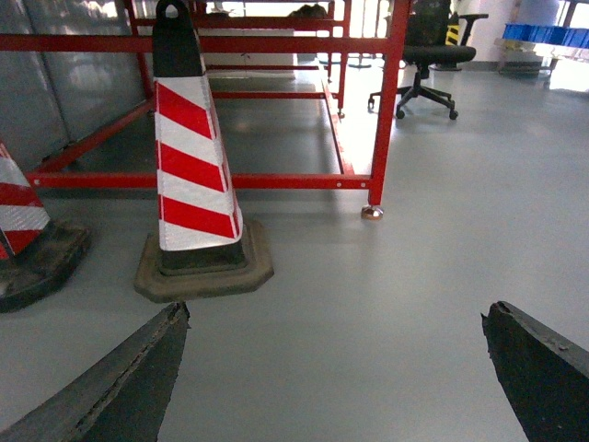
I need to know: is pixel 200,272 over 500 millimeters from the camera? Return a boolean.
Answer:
true
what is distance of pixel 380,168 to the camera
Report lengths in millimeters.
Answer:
1217 millimeters
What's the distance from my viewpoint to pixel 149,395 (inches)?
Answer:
3.3 inches
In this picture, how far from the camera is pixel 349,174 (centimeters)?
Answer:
128.0 centimeters
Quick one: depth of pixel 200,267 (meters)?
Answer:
0.983 meters
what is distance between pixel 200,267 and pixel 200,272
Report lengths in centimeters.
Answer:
1.3 centimeters
